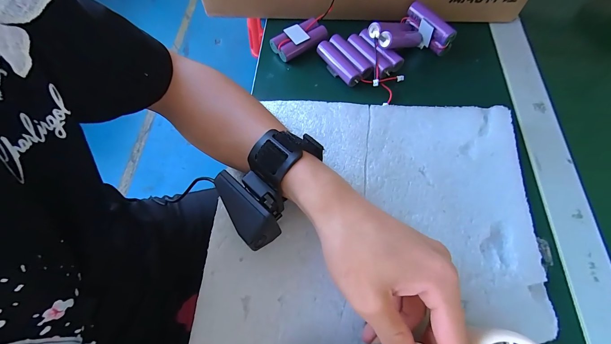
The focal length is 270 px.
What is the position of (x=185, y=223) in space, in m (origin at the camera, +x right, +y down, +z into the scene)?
(-0.197, 0.085, 0.446)

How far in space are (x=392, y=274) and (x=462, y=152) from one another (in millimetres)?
171

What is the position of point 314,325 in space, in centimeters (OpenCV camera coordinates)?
(0.7, 11.9, 21.1)

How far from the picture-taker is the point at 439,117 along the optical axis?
0.933 ft

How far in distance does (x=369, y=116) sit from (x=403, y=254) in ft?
0.561

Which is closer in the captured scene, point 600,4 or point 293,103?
point 293,103

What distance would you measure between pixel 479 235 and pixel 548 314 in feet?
0.234

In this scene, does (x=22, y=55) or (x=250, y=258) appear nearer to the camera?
(x=22, y=55)

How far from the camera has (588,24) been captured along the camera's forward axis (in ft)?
3.583

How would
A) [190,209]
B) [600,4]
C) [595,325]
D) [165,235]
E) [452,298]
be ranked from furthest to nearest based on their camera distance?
[600,4] → [190,209] → [165,235] → [595,325] → [452,298]

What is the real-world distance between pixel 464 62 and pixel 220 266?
38.4cm

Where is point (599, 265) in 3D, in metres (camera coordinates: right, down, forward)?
(0.252, 0.080, 0.233)

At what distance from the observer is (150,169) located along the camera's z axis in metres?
1.099

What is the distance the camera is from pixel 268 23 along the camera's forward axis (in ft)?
1.241

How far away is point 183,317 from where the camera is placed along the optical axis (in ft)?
1.558

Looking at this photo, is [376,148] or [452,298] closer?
[452,298]

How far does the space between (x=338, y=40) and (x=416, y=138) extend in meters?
0.158

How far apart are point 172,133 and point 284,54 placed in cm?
100.9

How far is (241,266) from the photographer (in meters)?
0.229

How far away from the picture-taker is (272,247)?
23.6 centimetres

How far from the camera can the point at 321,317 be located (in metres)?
0.214

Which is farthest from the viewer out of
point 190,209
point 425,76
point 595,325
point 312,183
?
point 190,209

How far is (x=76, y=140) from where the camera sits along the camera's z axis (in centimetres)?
22.5
